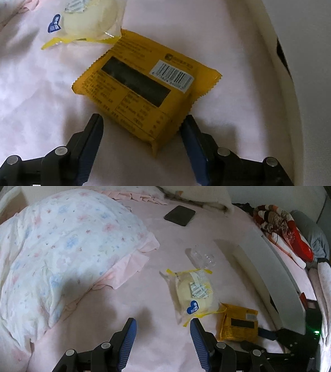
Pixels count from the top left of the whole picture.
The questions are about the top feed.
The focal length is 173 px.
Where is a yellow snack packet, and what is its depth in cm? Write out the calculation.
Position in the image: (146, 86)
Edge pixels: (116, 120), (171, 50)
Size in pixels = √((171 - 116)² + (120 - 50)²) = 89 px
Physical size ≈ 7.2 cm
Distance from the camera = focal length · physical size / size in pixels = 173 · 7.2 / 89 = 14.0 cm
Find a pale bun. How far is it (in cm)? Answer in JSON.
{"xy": [89, 17], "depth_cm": 17.3}
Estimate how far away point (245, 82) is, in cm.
12.8
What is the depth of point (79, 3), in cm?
17.6
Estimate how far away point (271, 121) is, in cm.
10.7
